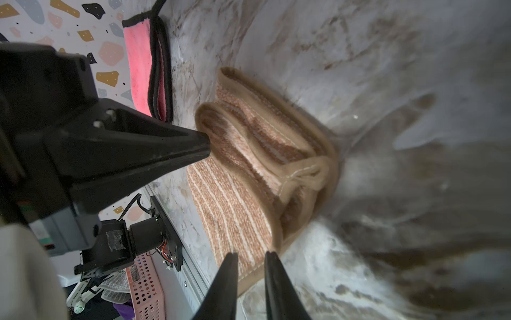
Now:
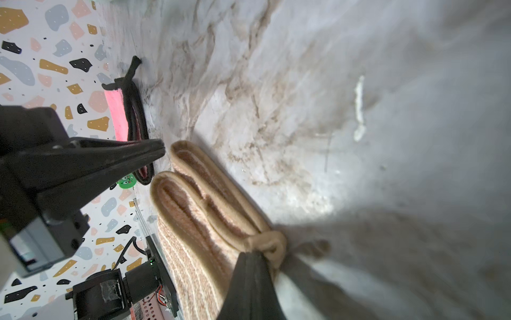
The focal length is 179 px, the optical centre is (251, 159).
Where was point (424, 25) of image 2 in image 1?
out of view
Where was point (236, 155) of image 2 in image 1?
[305, 42]
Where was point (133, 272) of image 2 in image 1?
[138, 225]
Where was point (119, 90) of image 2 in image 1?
[145, 21]
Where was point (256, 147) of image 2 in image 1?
[340, 19]
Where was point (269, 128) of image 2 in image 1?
out of view
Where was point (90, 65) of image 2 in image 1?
[103, 12]
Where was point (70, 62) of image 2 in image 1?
[83, 6]
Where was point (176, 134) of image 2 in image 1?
[214, 55]
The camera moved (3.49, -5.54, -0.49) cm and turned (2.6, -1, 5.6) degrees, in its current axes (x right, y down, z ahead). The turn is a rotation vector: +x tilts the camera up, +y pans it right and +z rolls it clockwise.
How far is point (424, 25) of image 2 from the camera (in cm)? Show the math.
Match in image 1: out of view, so can't triangulate
Depth ~ 4.0 cm
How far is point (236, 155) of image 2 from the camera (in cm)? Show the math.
Match in image 1: (305, 42)
Lens distortion: small, but non-square pixels can throw off triangulation
Depth ~ 10.5 cm
